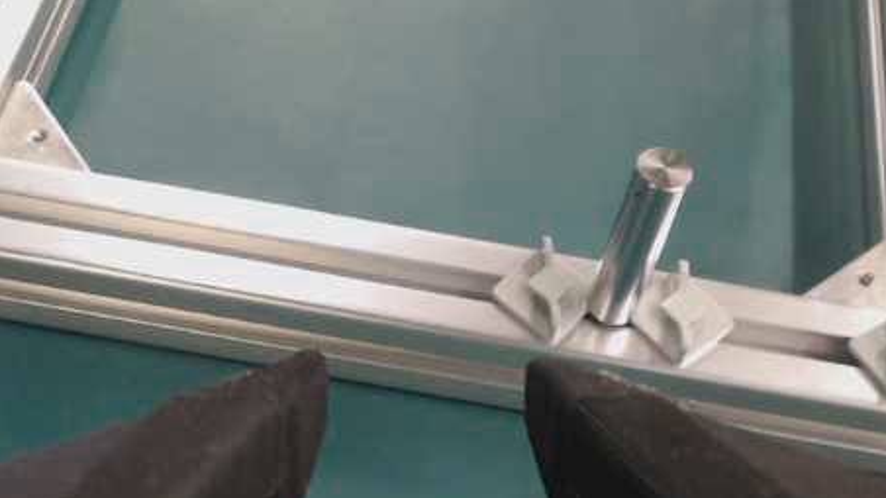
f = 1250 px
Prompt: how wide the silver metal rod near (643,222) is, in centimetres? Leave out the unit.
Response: 1.2

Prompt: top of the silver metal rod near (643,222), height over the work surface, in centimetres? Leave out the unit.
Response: 8.1

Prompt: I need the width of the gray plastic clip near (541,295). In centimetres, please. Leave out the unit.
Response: 2.0

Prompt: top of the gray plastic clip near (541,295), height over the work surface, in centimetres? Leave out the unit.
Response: 3.2

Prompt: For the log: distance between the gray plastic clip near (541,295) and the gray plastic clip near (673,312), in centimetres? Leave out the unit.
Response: 3.2

